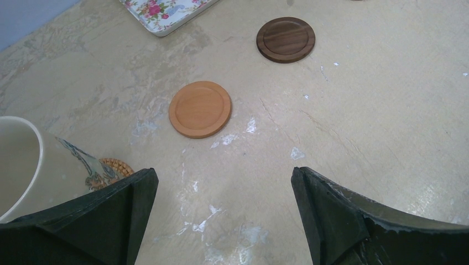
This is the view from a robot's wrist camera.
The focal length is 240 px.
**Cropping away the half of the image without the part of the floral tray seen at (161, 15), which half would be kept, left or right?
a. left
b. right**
a. left

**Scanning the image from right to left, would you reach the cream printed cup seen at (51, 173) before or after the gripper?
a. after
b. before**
a. after

